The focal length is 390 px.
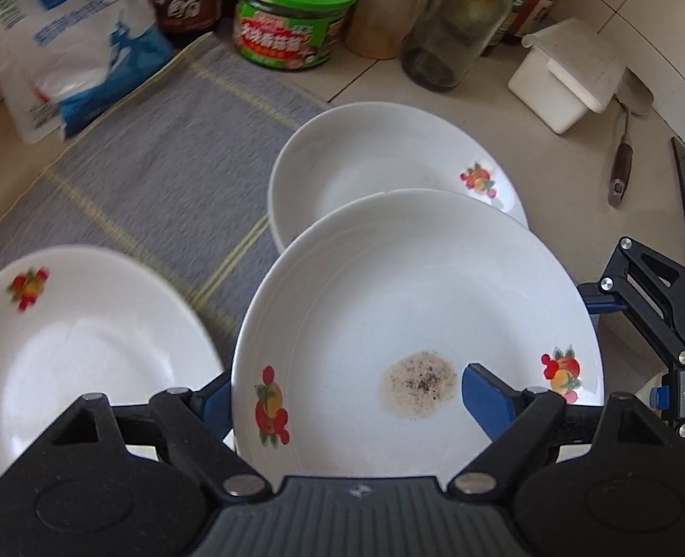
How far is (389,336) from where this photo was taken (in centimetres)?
16.8

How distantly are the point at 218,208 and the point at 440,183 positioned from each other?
164mm

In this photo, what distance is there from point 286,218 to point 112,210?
0.390 feet

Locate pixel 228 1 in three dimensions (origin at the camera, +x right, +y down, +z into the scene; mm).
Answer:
(-107, -251, 283)

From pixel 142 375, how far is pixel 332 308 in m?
0.12

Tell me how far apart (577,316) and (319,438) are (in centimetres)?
12.6

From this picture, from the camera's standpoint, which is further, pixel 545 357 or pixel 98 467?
pixel 545 357

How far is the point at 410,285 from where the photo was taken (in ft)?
0.56

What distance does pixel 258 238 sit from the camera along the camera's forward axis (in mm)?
244

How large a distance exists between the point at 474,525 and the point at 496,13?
0.35 meters

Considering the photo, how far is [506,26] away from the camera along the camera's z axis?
0.36 metres

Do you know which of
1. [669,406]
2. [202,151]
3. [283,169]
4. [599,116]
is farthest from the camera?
[599,116]

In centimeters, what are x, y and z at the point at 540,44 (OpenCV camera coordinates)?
(20.2, -24.1, 31.6)

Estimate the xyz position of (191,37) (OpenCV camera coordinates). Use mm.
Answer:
(-136, -213, 286)

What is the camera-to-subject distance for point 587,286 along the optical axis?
0.620 feet

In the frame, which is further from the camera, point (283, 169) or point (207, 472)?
point (283, 169)

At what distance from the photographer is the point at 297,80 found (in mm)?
306

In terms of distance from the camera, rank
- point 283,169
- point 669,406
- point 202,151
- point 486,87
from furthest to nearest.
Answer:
point 486,87
point 202,151
point 283,169
point 669,406

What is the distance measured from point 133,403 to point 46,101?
0.23m

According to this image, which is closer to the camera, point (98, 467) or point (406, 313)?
point (98, 467)

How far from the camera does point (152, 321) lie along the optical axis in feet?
0.62

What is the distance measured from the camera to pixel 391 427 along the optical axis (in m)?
0.16

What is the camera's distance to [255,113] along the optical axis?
0.28m
